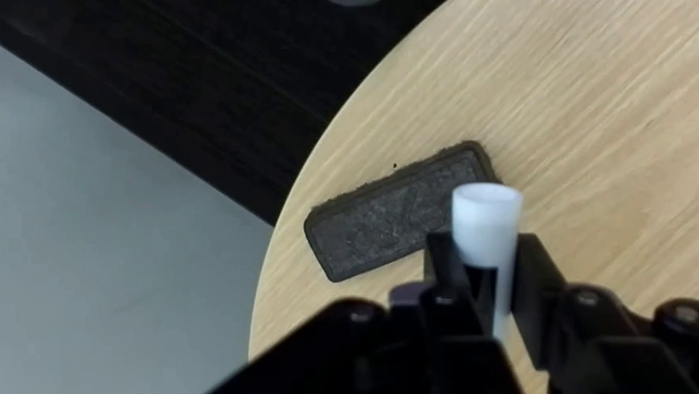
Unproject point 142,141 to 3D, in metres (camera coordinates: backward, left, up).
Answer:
(-1.223, 0.420, 0.112)

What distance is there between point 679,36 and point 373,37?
0.859 metres

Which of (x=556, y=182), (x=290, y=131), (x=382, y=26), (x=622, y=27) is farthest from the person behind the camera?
(x=290, y=131)

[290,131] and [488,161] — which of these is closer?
[488,161]

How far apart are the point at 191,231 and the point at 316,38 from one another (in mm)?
446

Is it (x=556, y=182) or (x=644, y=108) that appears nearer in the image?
(x=644, y=108)

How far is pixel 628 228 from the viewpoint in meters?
0.347

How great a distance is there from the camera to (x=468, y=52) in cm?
34.8

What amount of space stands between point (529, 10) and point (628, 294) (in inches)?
7.19

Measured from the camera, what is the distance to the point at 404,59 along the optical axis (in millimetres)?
360

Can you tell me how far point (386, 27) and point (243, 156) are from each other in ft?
1.340

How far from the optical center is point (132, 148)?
1.186m

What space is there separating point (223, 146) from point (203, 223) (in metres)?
0.257

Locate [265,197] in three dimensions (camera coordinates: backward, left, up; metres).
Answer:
(-1.261, 0.177, -0.001)

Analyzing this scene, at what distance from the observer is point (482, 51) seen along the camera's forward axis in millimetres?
346

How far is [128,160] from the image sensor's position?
113.3cm

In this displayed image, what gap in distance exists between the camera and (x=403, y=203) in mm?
355

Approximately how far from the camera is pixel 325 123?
1.210 meters

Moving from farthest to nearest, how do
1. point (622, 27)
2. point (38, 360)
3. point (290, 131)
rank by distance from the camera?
point (290, 131)
point (38, 360)
point (622, 27)

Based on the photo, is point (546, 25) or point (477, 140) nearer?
point (546, 25)

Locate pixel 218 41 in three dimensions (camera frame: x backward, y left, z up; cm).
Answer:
(-123.1, 26.7, 32.0)

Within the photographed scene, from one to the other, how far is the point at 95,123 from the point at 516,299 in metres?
1.179

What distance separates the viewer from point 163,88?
129.0cm
